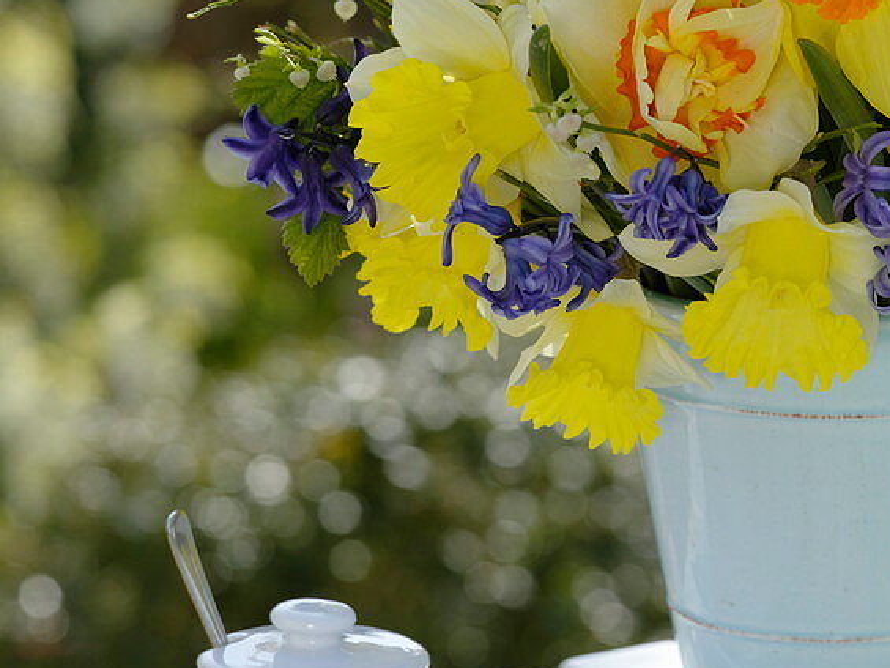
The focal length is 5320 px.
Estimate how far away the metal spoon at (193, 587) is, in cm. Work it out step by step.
Opposite edges: (172, 511), (217, 648)
True size across the line of sight ~ 4.4 cm
Apparent size = sqrt((217 - 172)**2 + (648 - 511)**2) = 144 px
Depth = focal length * true size / apparent size = 5320 * 4.4 / 144 = 162.6 cm
